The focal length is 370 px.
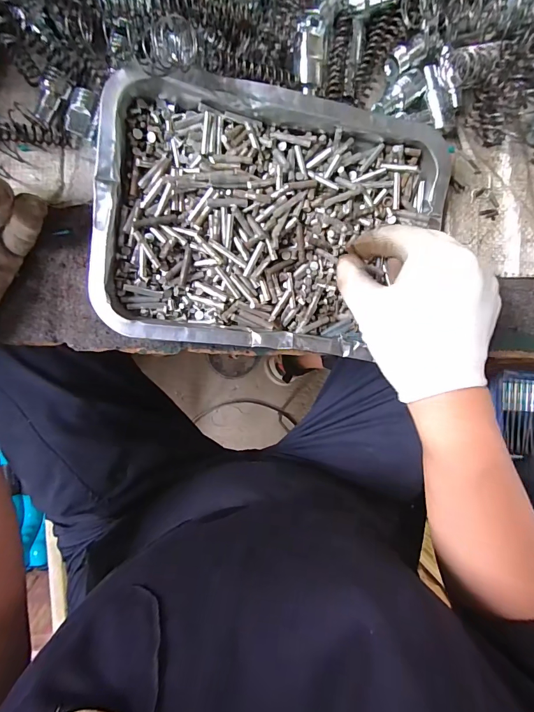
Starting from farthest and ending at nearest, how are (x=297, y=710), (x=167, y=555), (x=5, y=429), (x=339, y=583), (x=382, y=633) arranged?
1. (x=5, y=429)
2. (x=167, y=555)
3. (x=339, y=583)
4. (x=382, y=633)
5. (x=297, y=710)

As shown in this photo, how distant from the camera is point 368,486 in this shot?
1.485 feet

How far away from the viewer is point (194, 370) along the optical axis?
2.810 feet

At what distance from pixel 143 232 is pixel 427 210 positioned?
0.720 feet

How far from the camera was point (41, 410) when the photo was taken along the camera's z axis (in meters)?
0.370

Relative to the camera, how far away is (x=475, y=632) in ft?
0.818

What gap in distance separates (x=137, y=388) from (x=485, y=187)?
401mm

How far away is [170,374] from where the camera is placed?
0.846 meters

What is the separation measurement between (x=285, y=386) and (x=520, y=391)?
467mm

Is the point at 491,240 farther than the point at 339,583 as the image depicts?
Yes

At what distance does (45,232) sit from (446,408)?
0.301 meters

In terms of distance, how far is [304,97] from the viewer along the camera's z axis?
25.7 cm

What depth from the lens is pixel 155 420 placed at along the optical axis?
44.5cm

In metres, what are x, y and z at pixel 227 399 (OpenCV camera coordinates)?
(-0.094, 0.103, 0.875)

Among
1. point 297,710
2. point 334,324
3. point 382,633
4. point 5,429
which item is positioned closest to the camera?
point 297,710

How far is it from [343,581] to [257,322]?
0.595 feet

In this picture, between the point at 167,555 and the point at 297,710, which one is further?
the point at 167,555

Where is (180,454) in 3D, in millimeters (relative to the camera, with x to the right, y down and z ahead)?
(-109, 125, 467)

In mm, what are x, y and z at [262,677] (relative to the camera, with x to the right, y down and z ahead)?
(-2, 160, 185)

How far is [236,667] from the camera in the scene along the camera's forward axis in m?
0.187

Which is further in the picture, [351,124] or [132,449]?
[132,449]

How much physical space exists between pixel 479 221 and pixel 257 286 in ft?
0.679

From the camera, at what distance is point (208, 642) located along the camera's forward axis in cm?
19.5
